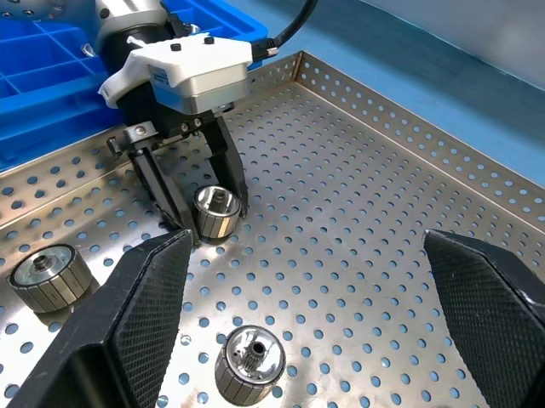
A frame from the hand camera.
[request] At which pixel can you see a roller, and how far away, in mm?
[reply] (216, 212), 239 mm
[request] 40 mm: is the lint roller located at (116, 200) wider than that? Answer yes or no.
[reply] There isn't a lint roller in this view.
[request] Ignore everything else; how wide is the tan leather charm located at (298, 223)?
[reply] I can't find the tan leather charm in this picture.
